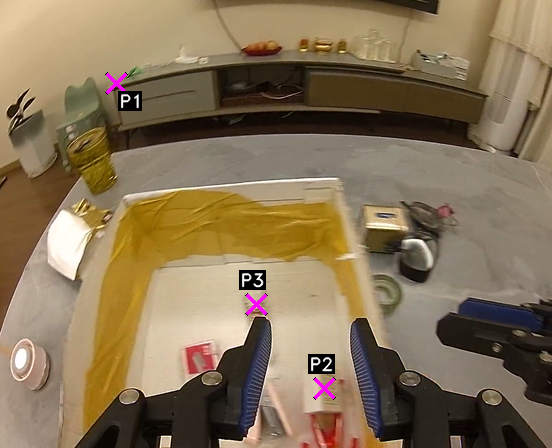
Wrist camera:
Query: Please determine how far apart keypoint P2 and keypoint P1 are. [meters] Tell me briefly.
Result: ~1.823 m
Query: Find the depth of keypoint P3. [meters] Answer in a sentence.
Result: It's about 0.299 m away.
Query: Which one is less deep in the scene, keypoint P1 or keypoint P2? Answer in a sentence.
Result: It's keypoint P2.
